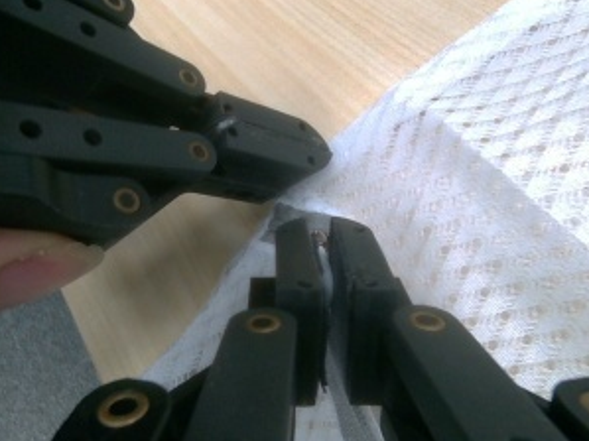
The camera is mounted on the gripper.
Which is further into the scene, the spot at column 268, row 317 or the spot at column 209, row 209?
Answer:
the spot at column 209, row 209
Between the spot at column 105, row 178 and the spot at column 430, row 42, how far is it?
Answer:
117 mm
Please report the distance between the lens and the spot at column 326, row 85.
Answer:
149 mm
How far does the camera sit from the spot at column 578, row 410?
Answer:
62 mm
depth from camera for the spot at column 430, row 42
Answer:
139 mm
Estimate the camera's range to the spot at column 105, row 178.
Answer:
62 mm
